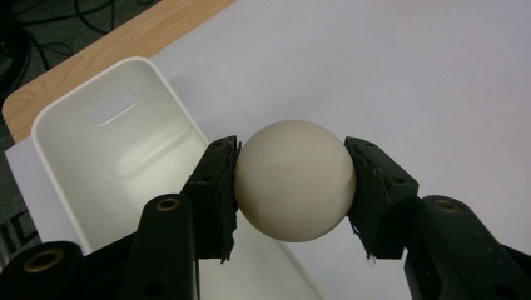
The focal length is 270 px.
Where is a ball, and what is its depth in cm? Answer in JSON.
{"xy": [293, 171], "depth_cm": 8.3}
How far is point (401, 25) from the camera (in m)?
0.307
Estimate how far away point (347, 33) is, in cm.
31.0
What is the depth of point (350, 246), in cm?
23.2
